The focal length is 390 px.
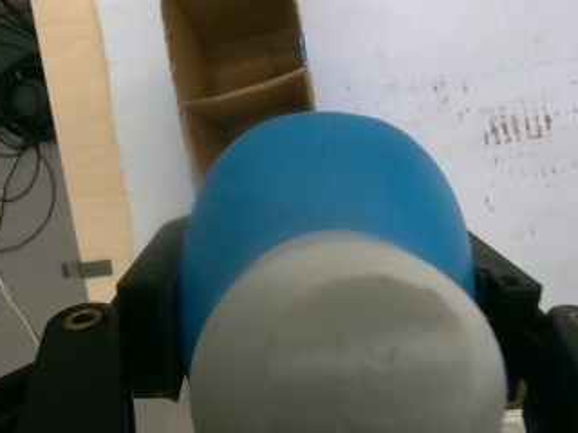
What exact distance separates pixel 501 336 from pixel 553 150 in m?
0.447

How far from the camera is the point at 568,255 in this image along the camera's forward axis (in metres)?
0.446

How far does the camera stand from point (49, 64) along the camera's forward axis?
47.3cm

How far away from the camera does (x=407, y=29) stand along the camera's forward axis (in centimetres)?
43.2

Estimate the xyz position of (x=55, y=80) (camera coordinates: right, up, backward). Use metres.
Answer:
(-0.293, 0.170, -0.474)

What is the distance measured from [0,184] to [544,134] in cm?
134.9

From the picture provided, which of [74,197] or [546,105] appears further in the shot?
[74,197]

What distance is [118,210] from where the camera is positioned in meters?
0.485

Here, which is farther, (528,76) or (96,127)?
(96,127)

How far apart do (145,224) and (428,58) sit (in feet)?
1.233

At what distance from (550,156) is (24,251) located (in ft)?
4.369

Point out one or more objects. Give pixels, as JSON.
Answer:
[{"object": "blue bottle", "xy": [322, 206]}, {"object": "divided cardboard box", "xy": [239, 82]}]

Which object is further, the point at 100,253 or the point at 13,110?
the point at 13,110

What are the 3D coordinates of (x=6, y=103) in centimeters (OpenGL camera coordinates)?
(-80.6, 32.2, -107.4)

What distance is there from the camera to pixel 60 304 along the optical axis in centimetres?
118.2

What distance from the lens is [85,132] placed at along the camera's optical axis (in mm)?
478

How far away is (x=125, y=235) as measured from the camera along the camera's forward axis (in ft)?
1.601

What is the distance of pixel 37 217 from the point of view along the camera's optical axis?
115.1 centimetres
